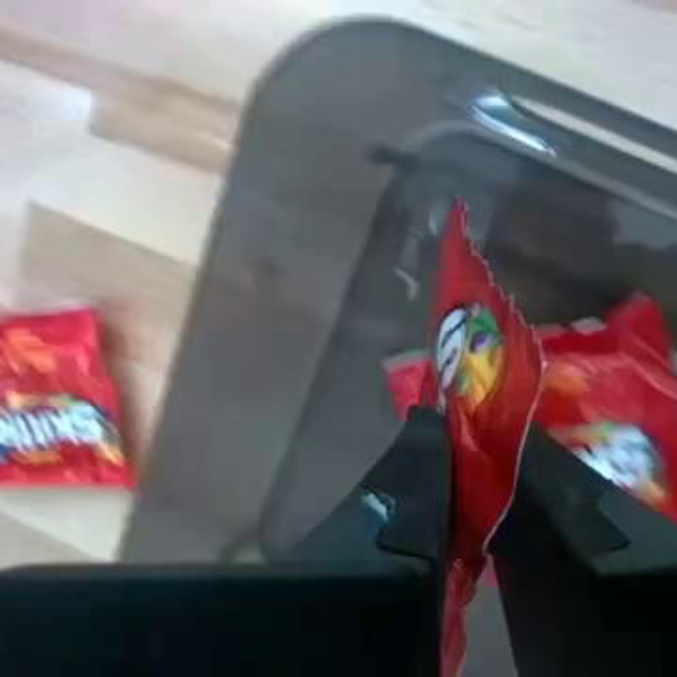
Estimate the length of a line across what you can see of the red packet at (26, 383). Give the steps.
Real size ≈ 6.6 cm
Opposite edges: (13, 317), (46, 485)
Size in pixels = √((46 − 13)² + (485 − 317)²) = 171 px
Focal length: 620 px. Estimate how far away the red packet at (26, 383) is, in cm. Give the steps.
Distance = focal length × real size / size in pixels = 620 × 6.6 / 171 = 23.9 cm
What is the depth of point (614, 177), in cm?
17.2
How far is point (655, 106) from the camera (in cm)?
16.4
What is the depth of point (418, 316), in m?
0.194
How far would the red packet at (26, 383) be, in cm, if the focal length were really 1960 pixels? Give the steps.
Distance = focal length × real size / size in pixels = 1960 × 6.6 / 171 = 75.6 cm
